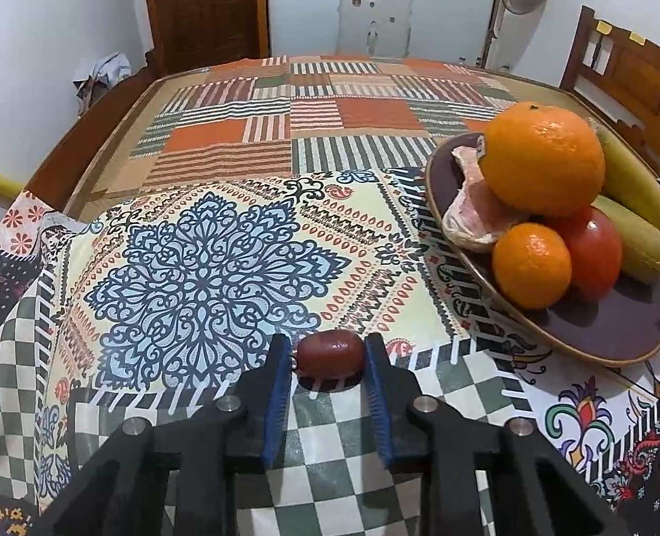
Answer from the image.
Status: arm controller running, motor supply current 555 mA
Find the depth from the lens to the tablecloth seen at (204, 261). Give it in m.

0.162 m.

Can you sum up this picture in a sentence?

A gripper with two jaws is closed around a small item on a patterned cloth, with a plate of fruit on the right and a wooden chair behind it.

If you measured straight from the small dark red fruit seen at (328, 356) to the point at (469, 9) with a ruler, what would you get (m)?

2.288 m.

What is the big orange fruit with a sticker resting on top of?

Other fruit on the plate.

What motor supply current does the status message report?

The motor supply current is 555 mA.

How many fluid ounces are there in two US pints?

Two US pints make 32 US fluid ounces.

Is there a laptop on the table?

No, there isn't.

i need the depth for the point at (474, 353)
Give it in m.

0.128 m.

